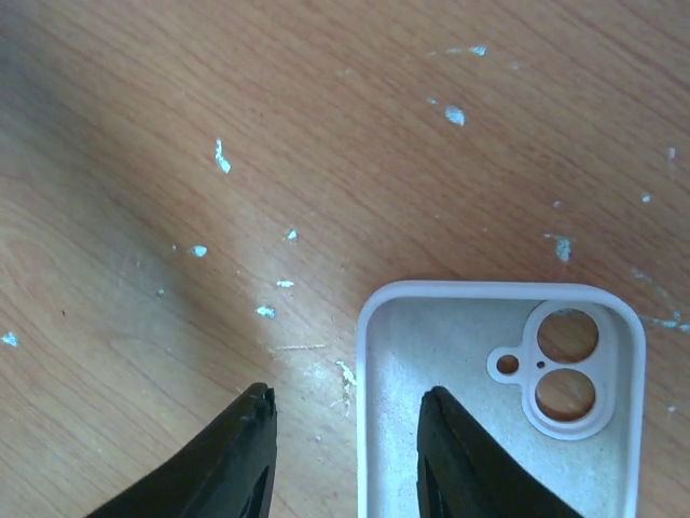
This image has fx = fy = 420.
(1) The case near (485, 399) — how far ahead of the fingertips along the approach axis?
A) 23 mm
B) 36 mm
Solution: A
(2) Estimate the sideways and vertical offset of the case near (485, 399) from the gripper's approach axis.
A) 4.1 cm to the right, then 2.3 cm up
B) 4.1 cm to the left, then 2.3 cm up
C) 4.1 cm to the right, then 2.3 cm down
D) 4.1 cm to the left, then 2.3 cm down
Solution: C
